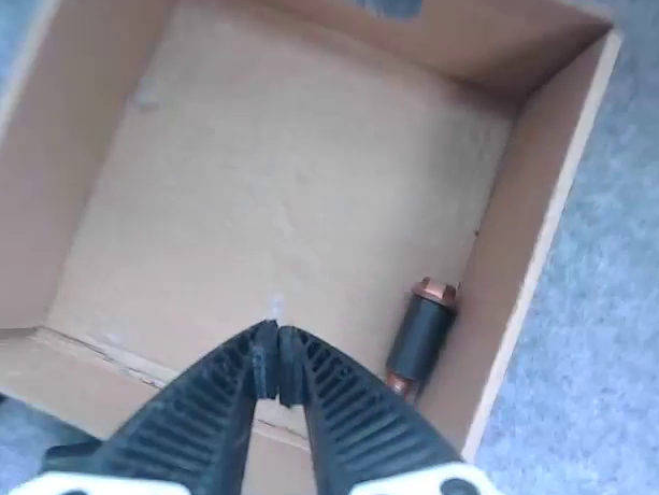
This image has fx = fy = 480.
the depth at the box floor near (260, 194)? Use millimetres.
Looking through the camera, the box floor near (260, 194) is about 237 millimetres away.
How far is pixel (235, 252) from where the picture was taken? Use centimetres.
The z-distance from the camera to pixel (235, 252) is 23.4 centimetres.
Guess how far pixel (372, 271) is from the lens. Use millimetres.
Pixel (372, 271) is at a depth of 231 millimetres.
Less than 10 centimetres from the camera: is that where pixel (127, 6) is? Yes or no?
no
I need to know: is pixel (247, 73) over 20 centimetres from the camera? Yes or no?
yes
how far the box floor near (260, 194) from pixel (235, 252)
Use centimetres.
Going straight from the box floor near (260, 194) to pixel (235, 252) covers 3.1 centimetres.
